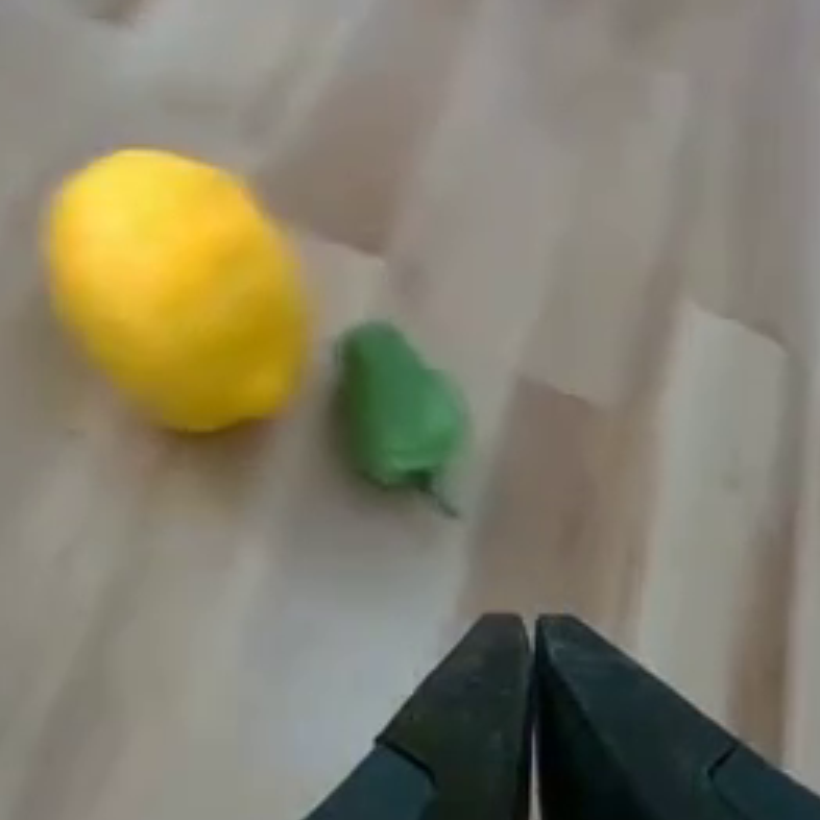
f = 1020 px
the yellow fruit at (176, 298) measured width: 4.7 cm
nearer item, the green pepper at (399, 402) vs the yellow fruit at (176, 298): the yellow fruit
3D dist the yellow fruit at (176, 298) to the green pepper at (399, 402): 5.7 cm
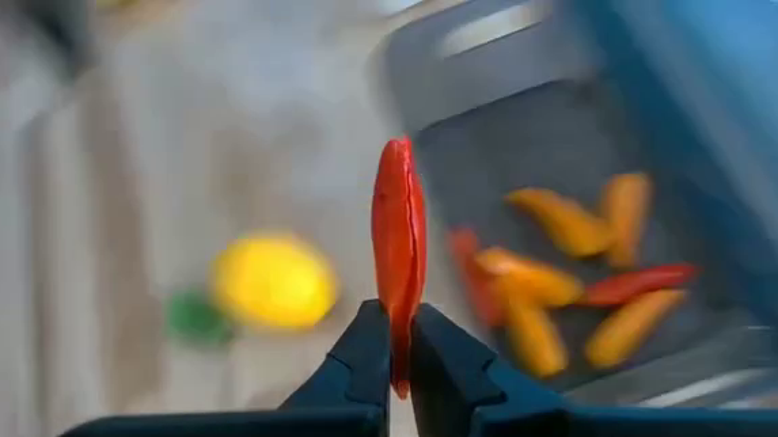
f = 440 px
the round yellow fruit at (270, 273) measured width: 4.8 cm
